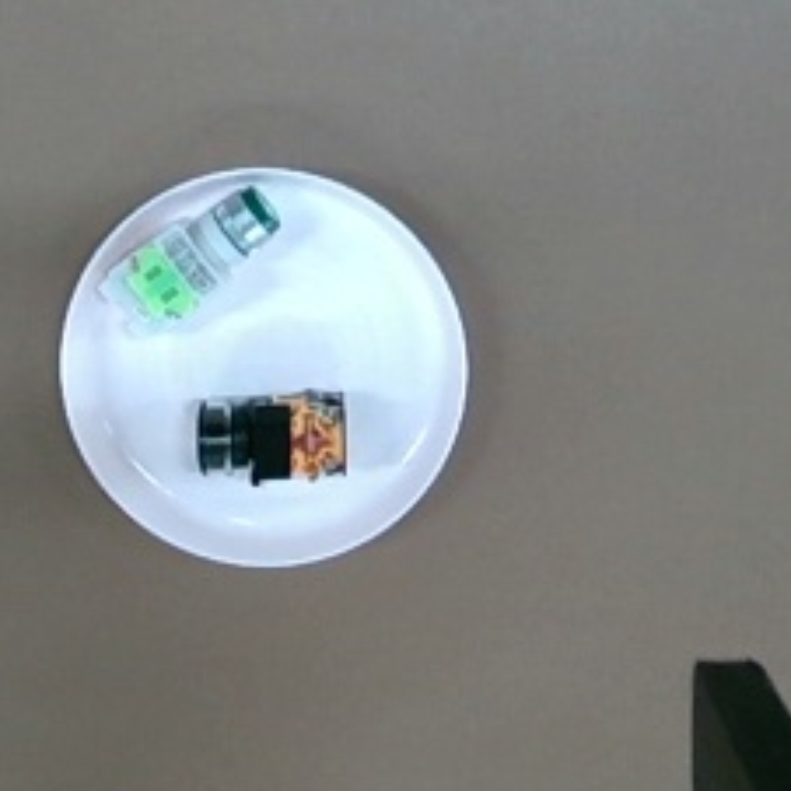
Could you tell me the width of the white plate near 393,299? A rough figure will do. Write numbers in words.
seven inches
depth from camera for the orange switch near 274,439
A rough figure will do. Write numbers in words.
twenty-four inches
